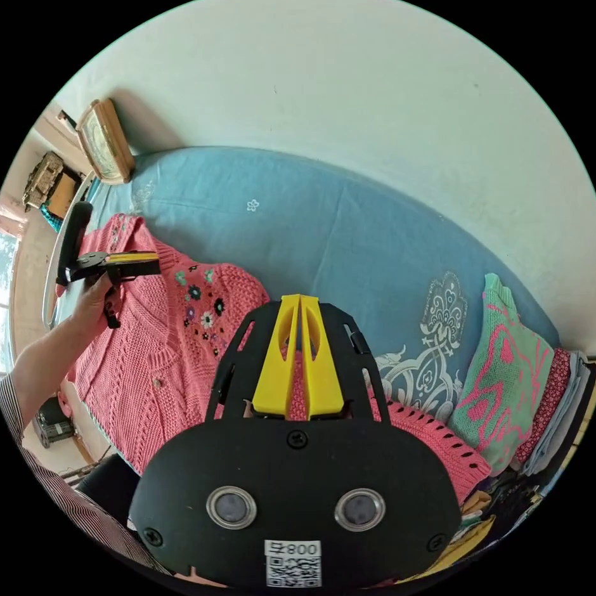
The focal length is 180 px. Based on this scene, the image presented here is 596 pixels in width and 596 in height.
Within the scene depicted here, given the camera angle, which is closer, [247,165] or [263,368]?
[263,368]

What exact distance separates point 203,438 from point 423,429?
0.955ft

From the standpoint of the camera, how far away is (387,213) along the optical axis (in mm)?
224

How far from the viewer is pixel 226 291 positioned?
0.207 meters

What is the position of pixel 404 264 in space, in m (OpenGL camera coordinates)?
(0.147, 0.047, -0.216)

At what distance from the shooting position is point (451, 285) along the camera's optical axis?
0.689ft

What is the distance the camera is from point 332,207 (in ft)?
0.754

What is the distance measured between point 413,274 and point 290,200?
20.3 centimetres

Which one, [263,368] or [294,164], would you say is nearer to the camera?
[263,368]

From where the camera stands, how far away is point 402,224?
0.222 meters

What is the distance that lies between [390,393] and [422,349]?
0.247 ft

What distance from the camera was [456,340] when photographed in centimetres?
20.2

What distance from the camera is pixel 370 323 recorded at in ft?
0.698

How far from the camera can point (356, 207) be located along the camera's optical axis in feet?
0.746

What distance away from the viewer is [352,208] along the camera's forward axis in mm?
228

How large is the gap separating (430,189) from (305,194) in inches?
8.05

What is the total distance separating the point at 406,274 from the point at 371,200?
120 mm

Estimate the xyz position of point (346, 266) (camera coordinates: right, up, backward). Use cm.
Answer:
(6.2, 4.1, -22.1)

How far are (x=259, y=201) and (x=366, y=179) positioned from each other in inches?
6.77

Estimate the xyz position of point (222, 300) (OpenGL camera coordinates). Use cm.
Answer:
(-9.4, -0.3, -20.8)

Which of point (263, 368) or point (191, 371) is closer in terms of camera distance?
point (263, 368)
